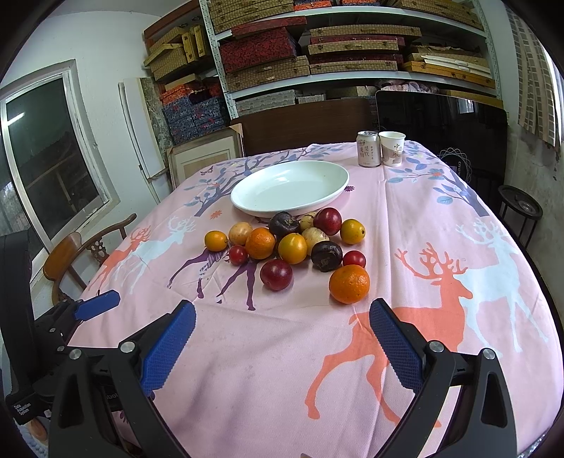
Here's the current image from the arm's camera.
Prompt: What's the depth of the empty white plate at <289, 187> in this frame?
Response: About 49.3 centimetres.

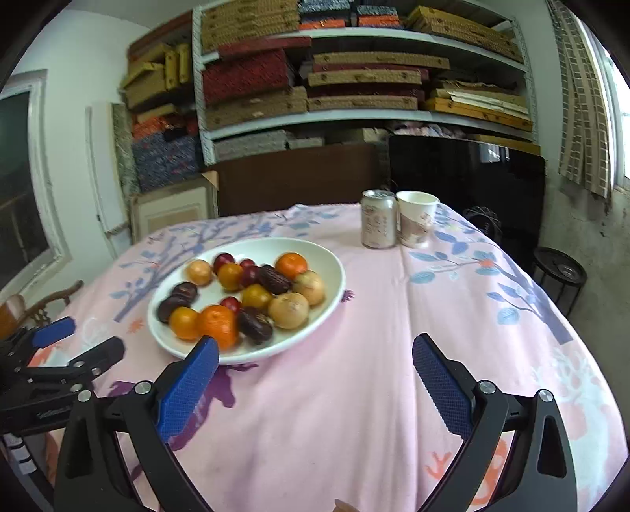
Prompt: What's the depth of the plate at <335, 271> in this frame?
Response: About 29.9 centimetres.

